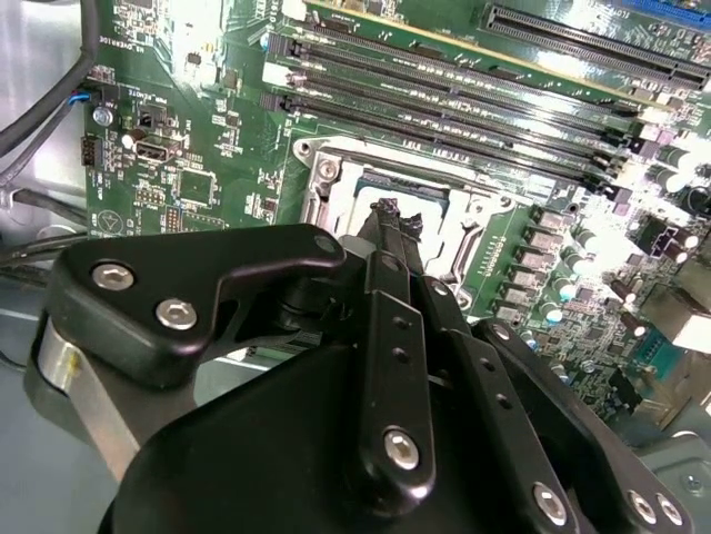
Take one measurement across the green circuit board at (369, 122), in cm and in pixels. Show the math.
Physical span ≈ 25.0 cm
Edges: (101, 29), (645, 219)
Apparent span = √((645 - 101)² + (219 - 29)²) = 576 px
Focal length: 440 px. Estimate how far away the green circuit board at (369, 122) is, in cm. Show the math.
Distance = focal length · physical span / apparent span = 440 · 25.0 / 576 = 19.1 cm
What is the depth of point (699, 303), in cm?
19.9
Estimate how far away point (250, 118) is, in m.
0.188
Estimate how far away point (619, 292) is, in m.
0.214
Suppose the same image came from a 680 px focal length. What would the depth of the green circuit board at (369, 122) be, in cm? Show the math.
Distance = focal length · physical span / apparent span = 680 · 25.0 / 576 = 29.5 cm
